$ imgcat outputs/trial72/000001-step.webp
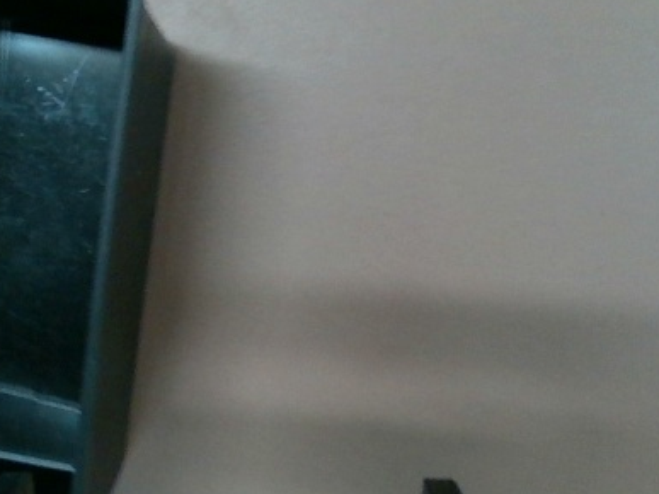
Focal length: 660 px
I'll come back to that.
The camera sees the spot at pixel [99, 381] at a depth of 23cm.
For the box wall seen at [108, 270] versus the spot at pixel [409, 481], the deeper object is the spot at pixel [409, 481].
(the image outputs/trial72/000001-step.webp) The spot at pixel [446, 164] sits 32cm from the camera.
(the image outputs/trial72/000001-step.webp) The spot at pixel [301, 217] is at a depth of 32cm.
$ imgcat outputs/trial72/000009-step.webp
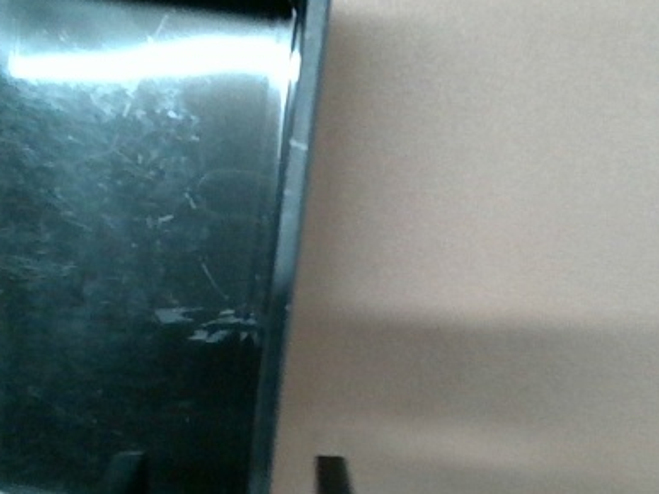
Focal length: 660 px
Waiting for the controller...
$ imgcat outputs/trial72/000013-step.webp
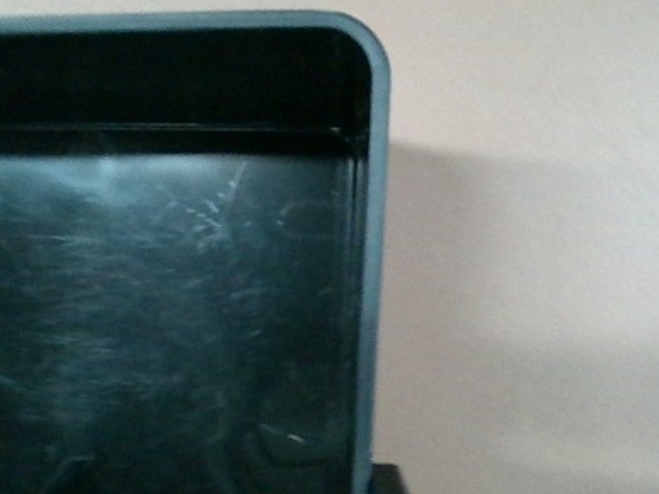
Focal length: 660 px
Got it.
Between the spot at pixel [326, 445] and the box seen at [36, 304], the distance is 11cm.
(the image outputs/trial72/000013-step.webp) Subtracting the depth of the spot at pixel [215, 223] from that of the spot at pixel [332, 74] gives -5cm.
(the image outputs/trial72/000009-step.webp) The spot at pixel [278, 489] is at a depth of 22cm.
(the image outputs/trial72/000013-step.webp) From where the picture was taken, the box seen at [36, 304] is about 22cm away.
